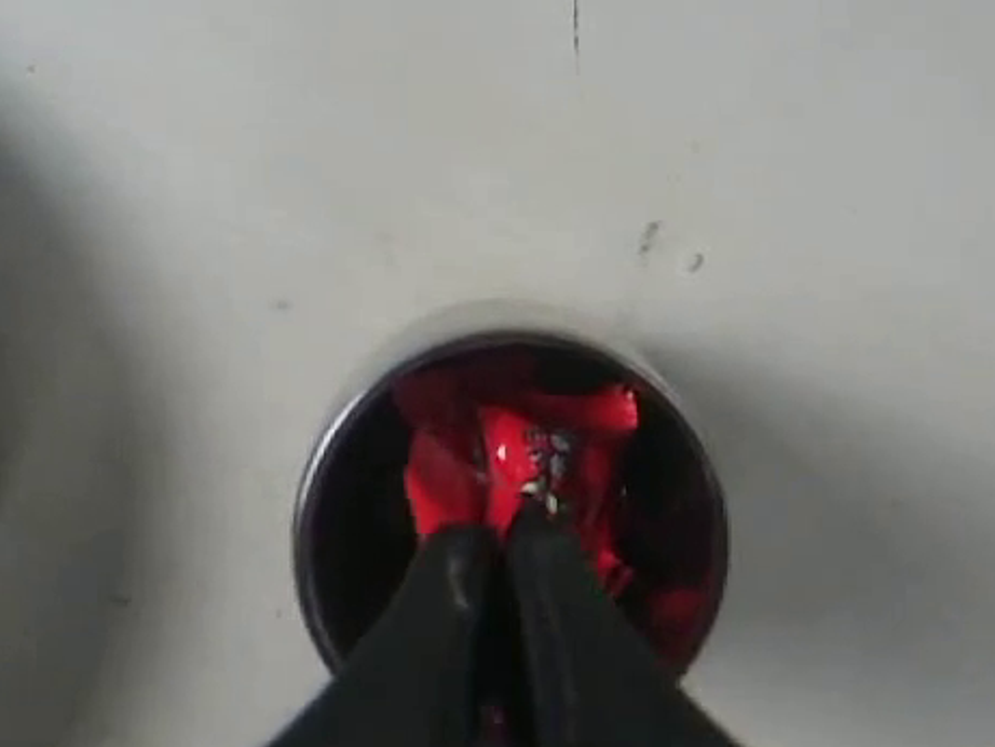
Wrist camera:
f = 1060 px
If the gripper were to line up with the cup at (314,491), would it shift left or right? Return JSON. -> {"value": "left"}
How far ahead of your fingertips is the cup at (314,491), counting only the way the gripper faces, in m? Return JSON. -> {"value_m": 0.04}
